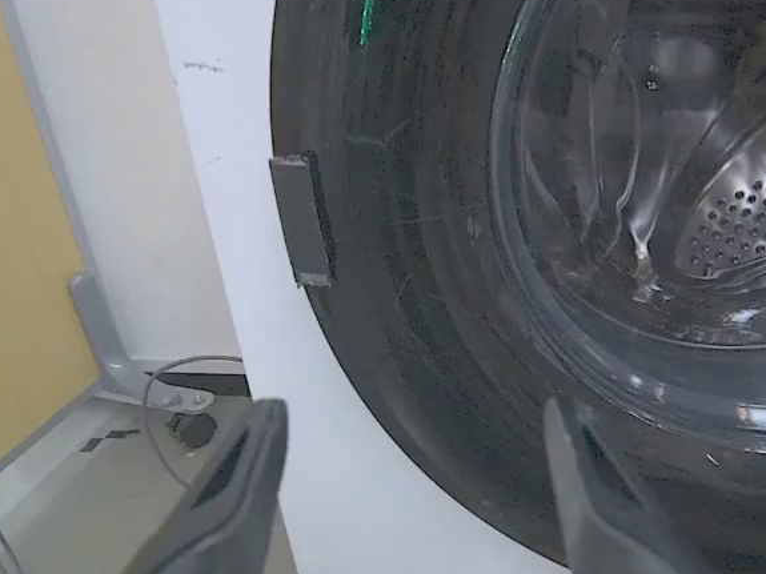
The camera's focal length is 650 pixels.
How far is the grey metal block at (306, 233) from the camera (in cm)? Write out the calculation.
Real size ≈ 6.3 cm
Edge pixels: (290, 156), (318, 288)
Size in the image = √((318 - 290)² + (288 - 156)²) = 135 px
Distance from the camera = focal length × real size / size in the image = 650 × 6.3 / 135 = 30.3 cm
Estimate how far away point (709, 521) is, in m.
0.367
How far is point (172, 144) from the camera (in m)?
0.924
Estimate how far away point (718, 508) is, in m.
0.364
